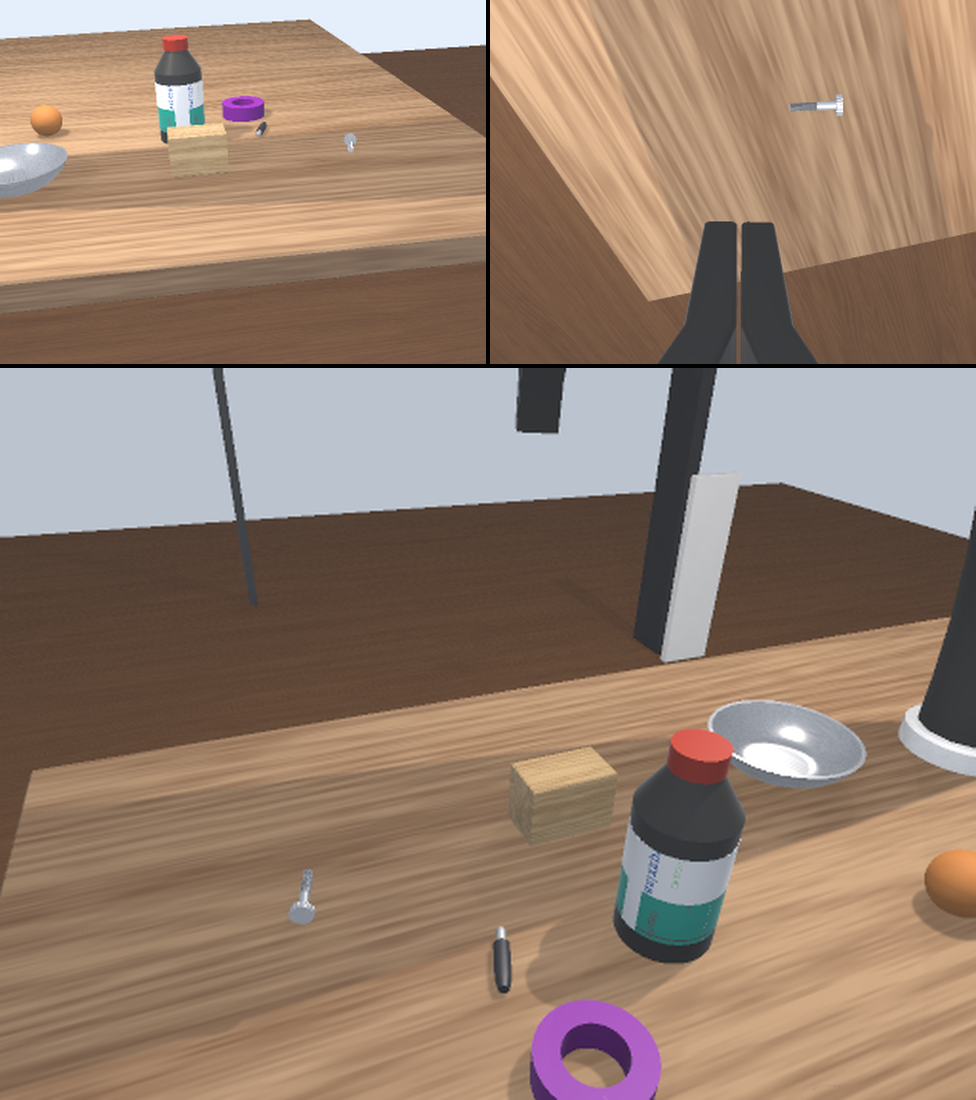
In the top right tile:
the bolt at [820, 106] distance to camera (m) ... 0.4
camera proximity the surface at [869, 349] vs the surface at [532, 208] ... surface at [532, 208]
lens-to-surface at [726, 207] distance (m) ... 0.5
